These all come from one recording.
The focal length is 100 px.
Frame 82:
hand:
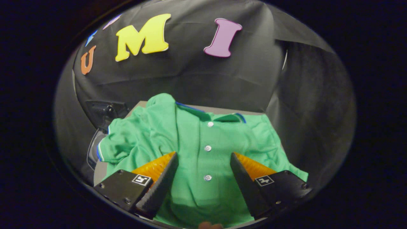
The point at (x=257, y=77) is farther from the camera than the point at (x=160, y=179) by thirty-nine centimetres.
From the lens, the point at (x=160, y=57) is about forty-one centimetres away.
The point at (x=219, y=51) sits forty centimetres from the camera.
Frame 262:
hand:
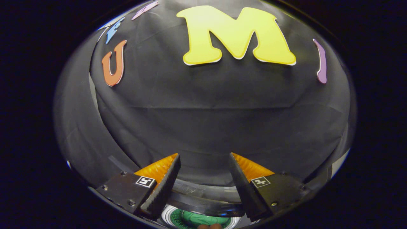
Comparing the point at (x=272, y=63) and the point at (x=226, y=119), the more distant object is the point at (x=226, y=119).
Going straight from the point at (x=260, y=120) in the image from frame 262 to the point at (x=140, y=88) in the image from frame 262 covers fifty-one centimetres.
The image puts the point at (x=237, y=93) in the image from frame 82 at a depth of fifty-four centimetres.
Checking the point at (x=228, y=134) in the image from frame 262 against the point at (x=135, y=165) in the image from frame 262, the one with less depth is the point at (x=228, y=134) in the image from frame 262.
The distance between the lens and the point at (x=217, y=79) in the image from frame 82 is fifty-one centimetres.
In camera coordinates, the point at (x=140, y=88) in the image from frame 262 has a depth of thirty-seven centimetres.
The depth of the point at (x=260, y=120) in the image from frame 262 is thirty-three centimetres.
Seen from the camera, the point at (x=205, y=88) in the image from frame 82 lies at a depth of fifty-five centimetres.
